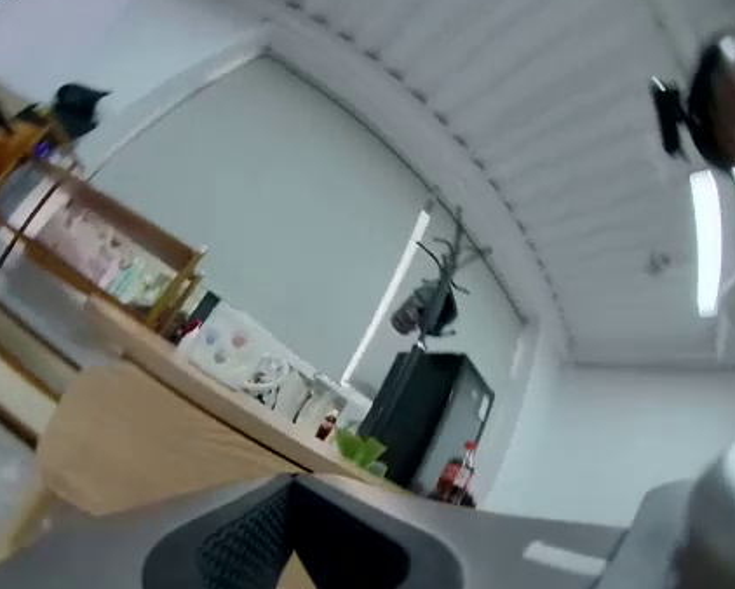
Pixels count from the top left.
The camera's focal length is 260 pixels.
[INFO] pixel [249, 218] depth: 133.8 centimeters
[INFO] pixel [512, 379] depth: 269.8 centimeters
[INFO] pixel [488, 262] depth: 275.6 centimeters
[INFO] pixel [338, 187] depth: 176.7 centimeters
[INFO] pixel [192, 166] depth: 119.7 centimeters
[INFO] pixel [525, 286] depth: 286.0 centimeters
